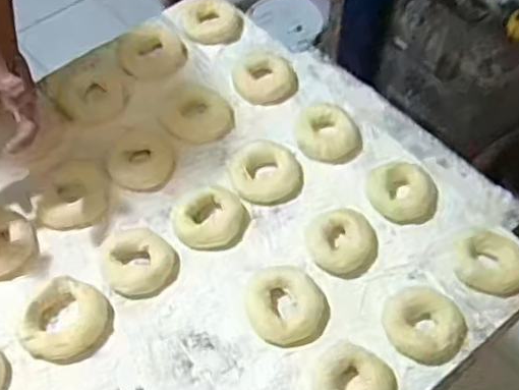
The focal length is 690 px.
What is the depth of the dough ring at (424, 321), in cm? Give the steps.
Endpoints: (382, 325), (466, 325)
True size ≈ 7.9 cm
Apparent size = 466 - 382 = 84 px
Distance = focal length × true size / apparent size = 690 × 7.9 / 84 = 64.9 cm
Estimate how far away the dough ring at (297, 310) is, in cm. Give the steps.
Endpoints: (245, 307), (329, 307)
True size ≈ 8.1 cm
Apparent size = 329 - 245 = 84 px
Distance = focal length × true size / apparent size = 690 × 8.1 / 84 = 66.5 cm
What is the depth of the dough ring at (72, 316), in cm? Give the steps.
Endpoints: (21, 323), (113, 323)
True size ≈ 8.7 cm
Apparent size = 113 - 21 = 92 px
Distance = focal length × true size / apparent size = 690 × 8.7 / 92 = 65.2 cm
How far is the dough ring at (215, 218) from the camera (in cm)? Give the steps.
Endpoints: (171, 218), (249, 218)
True size ≈ 8.3 cm
Apparent size = 249 - 171 = 78 px
Distance = focal length × true size / apparent size = 690 × 8.3 / 78 = 73.4 cm
